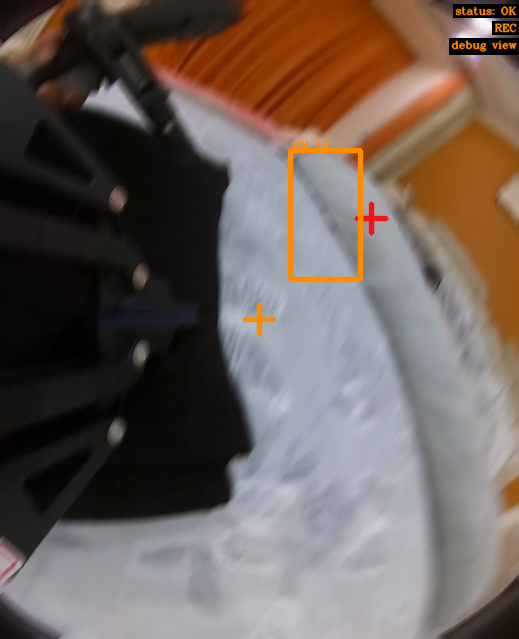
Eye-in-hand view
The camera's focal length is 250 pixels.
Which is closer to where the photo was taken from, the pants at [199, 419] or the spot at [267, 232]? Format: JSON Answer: {"estimate": "pants at [199, 419]"}
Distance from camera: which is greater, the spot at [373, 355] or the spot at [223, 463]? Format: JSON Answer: {"estimate": "spot at [373, 355]"}
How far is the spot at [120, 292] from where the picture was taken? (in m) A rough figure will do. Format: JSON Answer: {"estimate_m": 0.07}
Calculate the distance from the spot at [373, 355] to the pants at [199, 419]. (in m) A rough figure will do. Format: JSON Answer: {"estimate_m": 0.35}
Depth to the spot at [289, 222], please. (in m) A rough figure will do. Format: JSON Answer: {"estimate_m": 0.44}
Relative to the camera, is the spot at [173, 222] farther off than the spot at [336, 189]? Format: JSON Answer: {"estimate": false}
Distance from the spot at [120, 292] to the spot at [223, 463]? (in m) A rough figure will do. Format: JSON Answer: {"estimate_m": 0.12}
